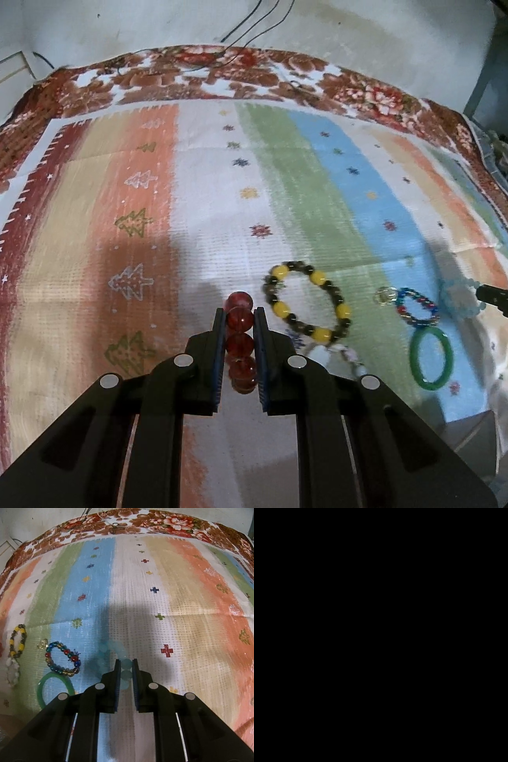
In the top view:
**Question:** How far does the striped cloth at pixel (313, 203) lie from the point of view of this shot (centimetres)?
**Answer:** The camera is separated from the striped cloth at pixel (313, 203) by 29.4 cm.

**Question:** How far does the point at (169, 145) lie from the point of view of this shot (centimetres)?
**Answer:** The camera is separated from the point at (169, 145) by 31.8 cm.

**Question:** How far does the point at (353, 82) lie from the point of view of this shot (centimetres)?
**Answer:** The camera is separated from the point at (353, 82) by 63.9 cm.

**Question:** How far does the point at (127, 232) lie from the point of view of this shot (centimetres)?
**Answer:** The camera is separated from the point at (127, 232) by 22.3 cm.

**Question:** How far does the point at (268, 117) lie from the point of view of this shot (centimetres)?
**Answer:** The camera is separated from the point at (268, 117) by 42.3 cm.

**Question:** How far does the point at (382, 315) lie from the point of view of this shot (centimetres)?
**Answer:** The camera is separated from the point at (382, 315) by 21.8 cm.

